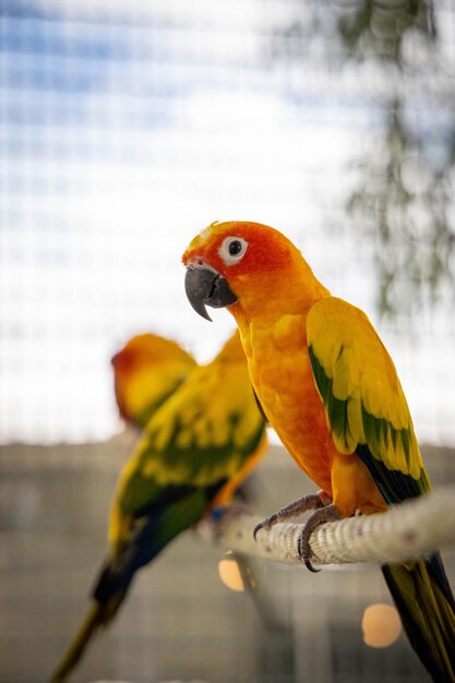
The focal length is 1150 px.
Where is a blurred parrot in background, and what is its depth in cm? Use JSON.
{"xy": [175, 476], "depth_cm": 67.1}
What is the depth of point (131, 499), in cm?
67.5
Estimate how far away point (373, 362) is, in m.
0.415
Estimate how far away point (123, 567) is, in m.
0.654
